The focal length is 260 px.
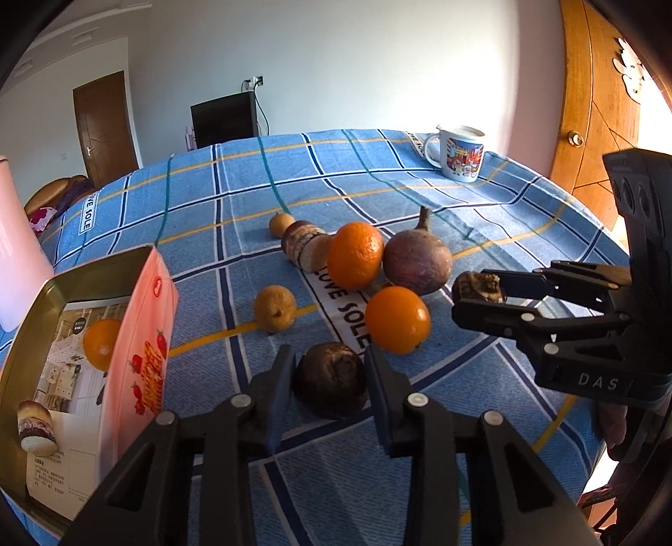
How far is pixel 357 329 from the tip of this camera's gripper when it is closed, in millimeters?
33

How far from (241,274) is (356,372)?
12.9 centimetres

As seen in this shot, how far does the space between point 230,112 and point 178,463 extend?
1.81 metres

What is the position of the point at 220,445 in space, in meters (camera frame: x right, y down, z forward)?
(-0.029, 0.043, 0.055)

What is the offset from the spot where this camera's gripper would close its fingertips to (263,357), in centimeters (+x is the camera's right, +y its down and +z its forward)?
(-3.7, 0.5, 0.8)

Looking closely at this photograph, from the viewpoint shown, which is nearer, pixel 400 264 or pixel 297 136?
pixel 400 264

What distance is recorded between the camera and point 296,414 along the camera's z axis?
0.11 meters

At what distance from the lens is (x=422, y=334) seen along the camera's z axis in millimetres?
130

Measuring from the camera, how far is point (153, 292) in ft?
0.44

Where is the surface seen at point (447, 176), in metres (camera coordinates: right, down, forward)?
(0.221, -0.206, 0.409)

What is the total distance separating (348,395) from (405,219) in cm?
21.4

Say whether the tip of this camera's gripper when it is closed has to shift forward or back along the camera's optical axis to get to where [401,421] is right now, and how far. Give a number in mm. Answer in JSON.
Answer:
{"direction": "back", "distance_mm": 61}

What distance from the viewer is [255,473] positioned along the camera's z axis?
9.1 centimetres

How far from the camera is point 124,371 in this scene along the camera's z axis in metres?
0.09

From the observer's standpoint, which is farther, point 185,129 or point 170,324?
point 185,129

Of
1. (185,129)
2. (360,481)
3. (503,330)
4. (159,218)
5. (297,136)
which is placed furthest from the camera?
(185,129)

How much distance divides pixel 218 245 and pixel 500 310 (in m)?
0.23

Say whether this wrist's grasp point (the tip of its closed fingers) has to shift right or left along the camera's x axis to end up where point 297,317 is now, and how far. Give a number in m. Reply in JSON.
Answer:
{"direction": "left", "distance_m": 0.020}

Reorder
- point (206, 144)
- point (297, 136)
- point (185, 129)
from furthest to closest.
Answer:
1. point (185, 129)
2. point (206, 144)
3. point (297, 136)

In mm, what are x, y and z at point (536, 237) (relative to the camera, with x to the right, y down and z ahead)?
(277, -66, 257)

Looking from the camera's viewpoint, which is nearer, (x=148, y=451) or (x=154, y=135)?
(x=148, y=451)

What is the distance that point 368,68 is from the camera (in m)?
0.89

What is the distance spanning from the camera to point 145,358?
11.0 cm

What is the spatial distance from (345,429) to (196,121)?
2199 millimetres

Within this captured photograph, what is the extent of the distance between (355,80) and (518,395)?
138.7 centimetres

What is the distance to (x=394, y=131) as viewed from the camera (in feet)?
1.44

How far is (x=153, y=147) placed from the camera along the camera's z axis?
2.48m
